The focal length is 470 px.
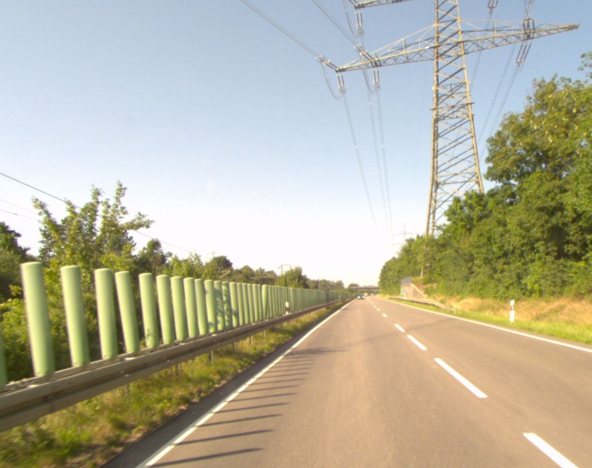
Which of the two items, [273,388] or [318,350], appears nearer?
[273,388]

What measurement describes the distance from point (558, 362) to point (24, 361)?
1004 cm

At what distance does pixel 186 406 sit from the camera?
717 cm

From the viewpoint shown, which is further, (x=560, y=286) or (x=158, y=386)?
(x=560, y=286)

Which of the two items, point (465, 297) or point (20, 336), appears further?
point (465, 297)

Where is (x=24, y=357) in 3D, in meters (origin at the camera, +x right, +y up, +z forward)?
(-2.77, -1.31, 5.10)

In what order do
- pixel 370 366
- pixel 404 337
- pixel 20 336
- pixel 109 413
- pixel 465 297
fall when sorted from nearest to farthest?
pixel 20 336
pixel 109 413
pixel 370 366
pixel 404 337
pixel 465 297

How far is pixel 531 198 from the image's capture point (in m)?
25.2

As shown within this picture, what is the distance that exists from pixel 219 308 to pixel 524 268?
71.1 ft

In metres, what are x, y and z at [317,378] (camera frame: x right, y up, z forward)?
(0.47, -2.97, 9.32)

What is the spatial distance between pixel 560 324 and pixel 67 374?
1793cm

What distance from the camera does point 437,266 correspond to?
2402 inches

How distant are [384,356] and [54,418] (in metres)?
8.90

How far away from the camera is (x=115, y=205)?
445 inches

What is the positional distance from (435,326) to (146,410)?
16.3 meters

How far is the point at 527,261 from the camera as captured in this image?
26.5 metres

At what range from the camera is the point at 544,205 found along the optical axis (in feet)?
67.1

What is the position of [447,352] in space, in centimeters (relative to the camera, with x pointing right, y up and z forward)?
(420, -323, 1215)

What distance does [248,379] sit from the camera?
9.48 m

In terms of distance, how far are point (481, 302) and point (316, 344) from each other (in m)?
22.7

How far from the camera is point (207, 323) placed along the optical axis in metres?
10.6

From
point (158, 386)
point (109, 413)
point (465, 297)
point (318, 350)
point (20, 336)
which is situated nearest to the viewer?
point (20, 336)

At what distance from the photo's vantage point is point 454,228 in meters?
47.0
